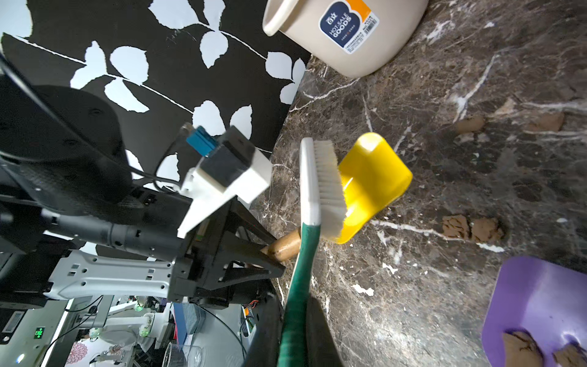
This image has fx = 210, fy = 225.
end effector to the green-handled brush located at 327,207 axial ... 4.0 cm
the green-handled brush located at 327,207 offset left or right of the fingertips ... 2.0 cm right
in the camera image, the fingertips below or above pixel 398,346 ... above
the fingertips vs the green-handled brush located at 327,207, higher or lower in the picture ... lower
